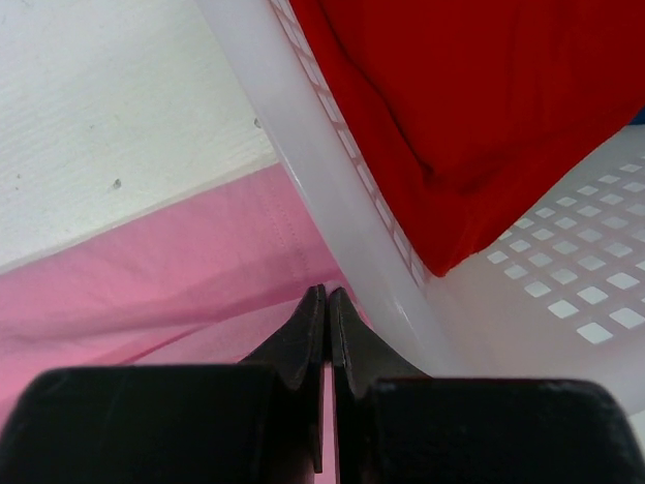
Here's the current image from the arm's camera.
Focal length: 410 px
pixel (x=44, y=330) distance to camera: 21.2 cm.
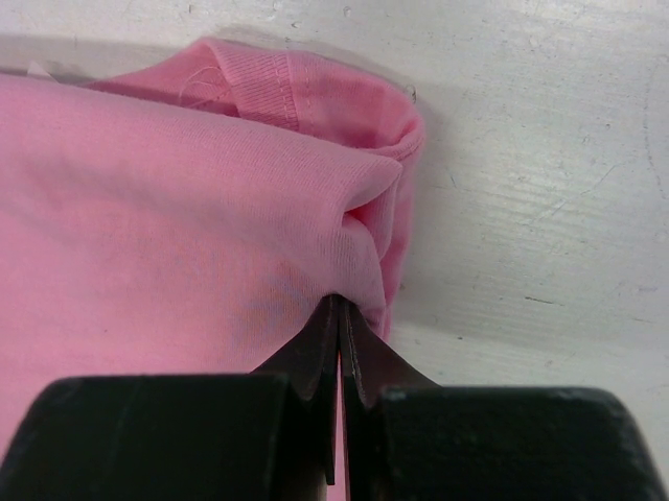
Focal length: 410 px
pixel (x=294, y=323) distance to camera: 14.3 cm.
